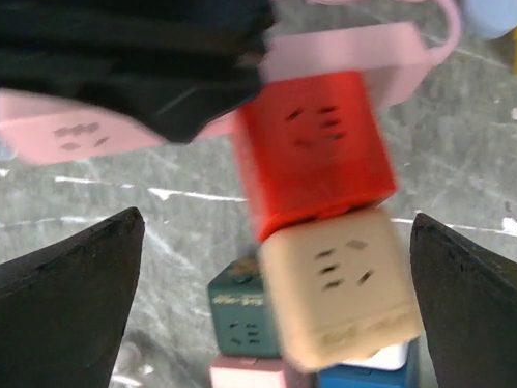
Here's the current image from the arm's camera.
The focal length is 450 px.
(1) Of the two upright gridlines in a rule-of-thirds overlay, which one, right or left, is closer to the pink socket strip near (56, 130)?
Solution: Left
(2) If this photo were flipped top-to-bottom, on which side would the pink socket strip appear, right or left?
Solution: Left
